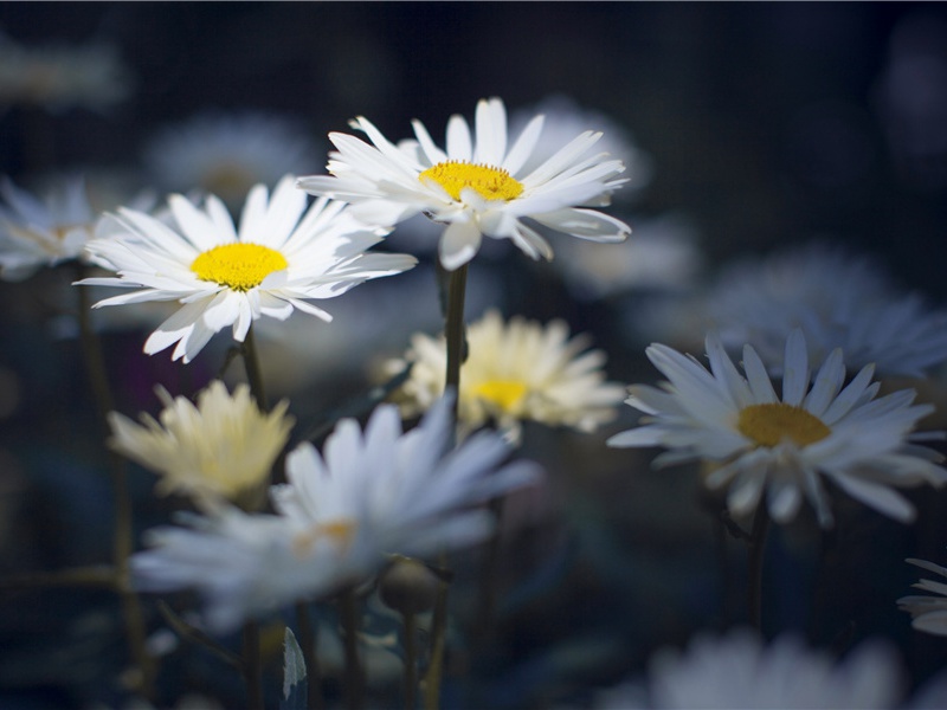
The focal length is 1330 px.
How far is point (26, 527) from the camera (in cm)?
46.3
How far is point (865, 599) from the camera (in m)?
0.410
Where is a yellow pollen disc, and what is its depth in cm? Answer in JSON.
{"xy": [474, 180], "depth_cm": 30.2}
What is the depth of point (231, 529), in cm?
23.6
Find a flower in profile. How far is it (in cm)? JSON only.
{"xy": [337, 515], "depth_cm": 24.8}
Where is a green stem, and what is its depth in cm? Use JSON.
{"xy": [121, 502], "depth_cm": 35.1}
